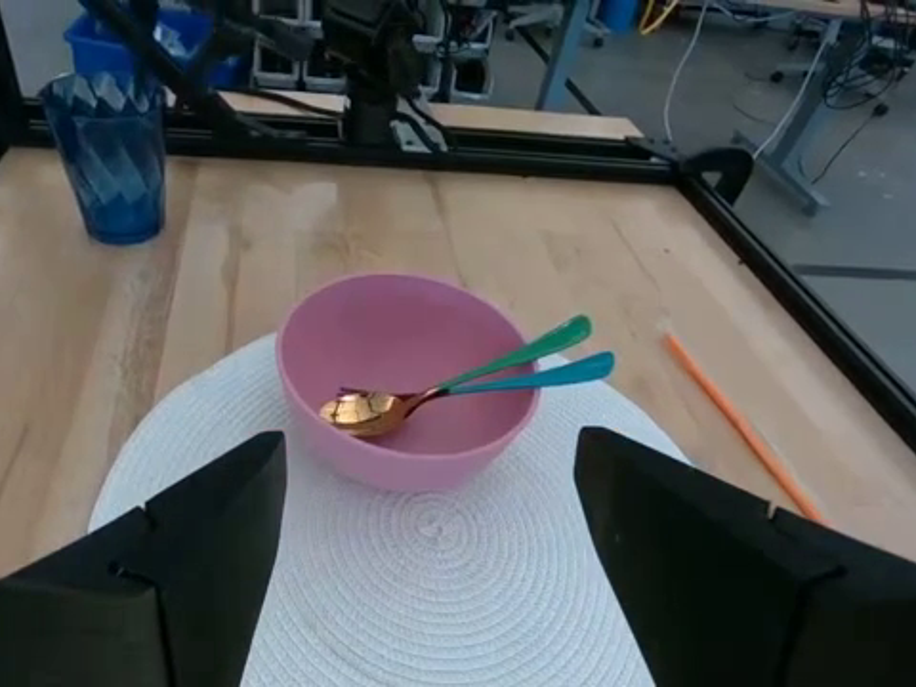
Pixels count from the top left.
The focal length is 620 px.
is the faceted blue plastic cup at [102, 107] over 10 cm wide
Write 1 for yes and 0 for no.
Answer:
0
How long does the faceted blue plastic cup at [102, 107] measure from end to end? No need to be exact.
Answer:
close to 13 cm
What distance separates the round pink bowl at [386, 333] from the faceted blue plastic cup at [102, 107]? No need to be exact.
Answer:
Approximately 29 cm.
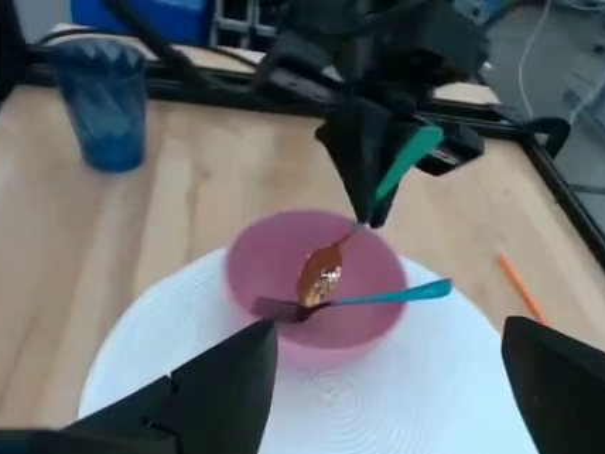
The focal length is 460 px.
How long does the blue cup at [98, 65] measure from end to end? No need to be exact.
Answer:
close to 13 cm
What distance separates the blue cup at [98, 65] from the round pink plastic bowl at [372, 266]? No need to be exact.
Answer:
Approximately 35 cm.
